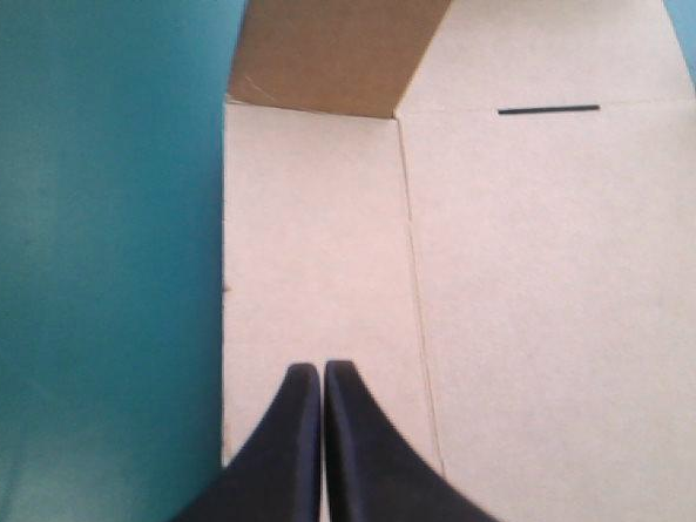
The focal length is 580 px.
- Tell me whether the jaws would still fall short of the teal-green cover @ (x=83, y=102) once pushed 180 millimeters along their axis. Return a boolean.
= true
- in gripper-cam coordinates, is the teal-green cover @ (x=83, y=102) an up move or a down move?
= up
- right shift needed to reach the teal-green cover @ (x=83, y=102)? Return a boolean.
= false
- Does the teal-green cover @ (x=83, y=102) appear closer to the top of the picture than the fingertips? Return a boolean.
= true
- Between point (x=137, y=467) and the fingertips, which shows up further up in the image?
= the fingertips
